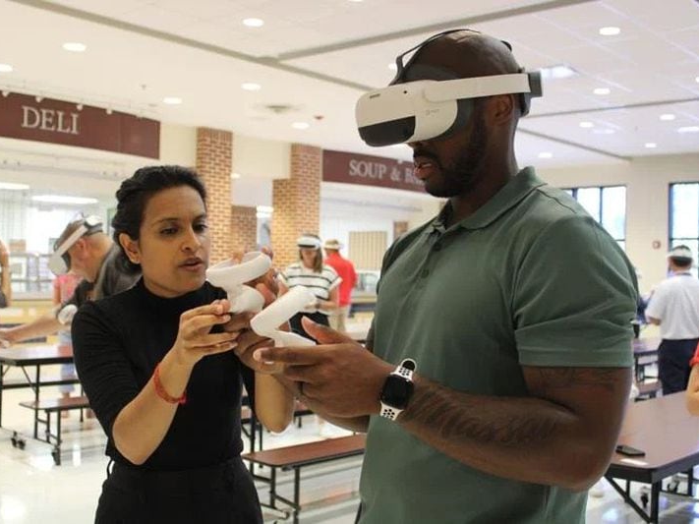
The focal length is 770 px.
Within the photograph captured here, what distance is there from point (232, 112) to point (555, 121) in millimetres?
4732

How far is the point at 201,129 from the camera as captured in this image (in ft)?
38.8

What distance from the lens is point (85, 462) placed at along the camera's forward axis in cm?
594

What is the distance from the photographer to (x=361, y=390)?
3.27 ft

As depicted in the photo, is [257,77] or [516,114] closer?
[516,114]

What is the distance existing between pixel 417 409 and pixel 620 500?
4.93m

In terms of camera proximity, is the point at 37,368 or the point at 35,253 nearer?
the point at 37,368

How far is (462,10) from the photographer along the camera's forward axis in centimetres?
645

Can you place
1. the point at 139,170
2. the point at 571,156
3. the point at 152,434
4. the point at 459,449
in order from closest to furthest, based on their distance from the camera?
the point at 459,449, the point at 152,434, the point at 139,170, the point at 571,156

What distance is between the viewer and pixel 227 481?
1.76m

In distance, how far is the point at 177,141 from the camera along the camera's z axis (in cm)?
1167

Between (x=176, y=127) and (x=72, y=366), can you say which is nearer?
(x=72, y=366)

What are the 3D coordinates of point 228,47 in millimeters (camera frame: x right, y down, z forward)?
(-1198, -2123, 7624)

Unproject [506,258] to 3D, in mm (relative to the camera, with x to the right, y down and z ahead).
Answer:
(216, -5, 1064)

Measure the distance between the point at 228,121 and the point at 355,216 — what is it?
874 centimetres

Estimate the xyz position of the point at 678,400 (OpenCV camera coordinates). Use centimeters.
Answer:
(211, 89, 498)

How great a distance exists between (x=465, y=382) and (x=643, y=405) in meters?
4.07

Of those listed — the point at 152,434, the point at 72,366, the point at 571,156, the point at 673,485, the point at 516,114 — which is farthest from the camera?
the point at 571,156

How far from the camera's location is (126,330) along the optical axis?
1.75 meters

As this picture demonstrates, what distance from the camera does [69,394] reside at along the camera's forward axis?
7272 mm

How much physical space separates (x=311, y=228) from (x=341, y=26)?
667cm

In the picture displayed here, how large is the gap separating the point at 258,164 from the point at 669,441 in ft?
32.8

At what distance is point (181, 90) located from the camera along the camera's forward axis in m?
9.42
